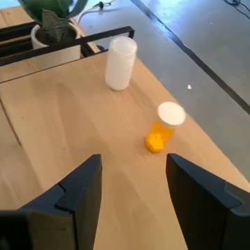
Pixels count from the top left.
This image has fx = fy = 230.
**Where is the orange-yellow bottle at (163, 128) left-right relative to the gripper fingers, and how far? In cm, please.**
Close to 3.4 centimetres to the right.

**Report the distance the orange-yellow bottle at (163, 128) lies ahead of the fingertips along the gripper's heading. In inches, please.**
Roughly 4.1 inches ahead of the tips.

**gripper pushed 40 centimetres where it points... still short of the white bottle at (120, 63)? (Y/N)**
N.

